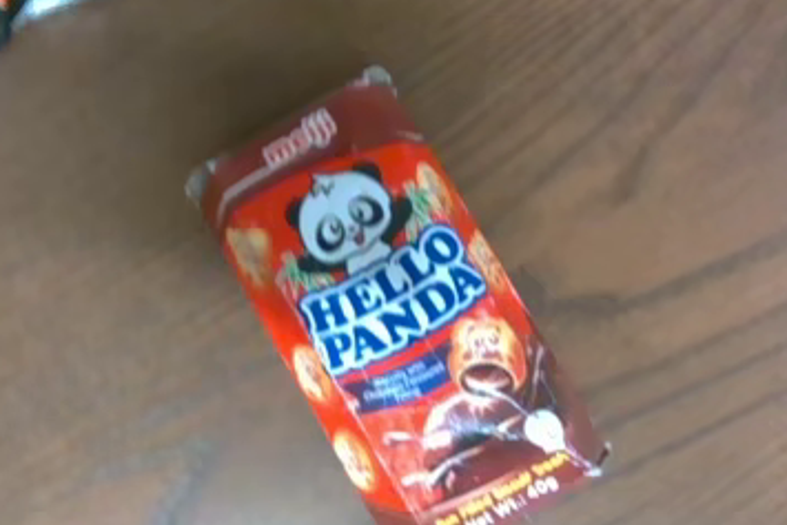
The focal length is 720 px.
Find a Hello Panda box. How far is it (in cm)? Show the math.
Pixel: (415, 353)
Opposite edges: (282, 124), (513, 523)
Span in pixels = √((513 - 282)² + (523 - 124)²) = 461 px
Physical span ≈ 13.9 cm
Depth = focal length · physical span / span in pixels = 720 · 13.9 / 461 = 21.7 cm
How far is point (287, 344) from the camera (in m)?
0.229
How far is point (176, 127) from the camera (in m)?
0.267
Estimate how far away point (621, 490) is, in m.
0.256
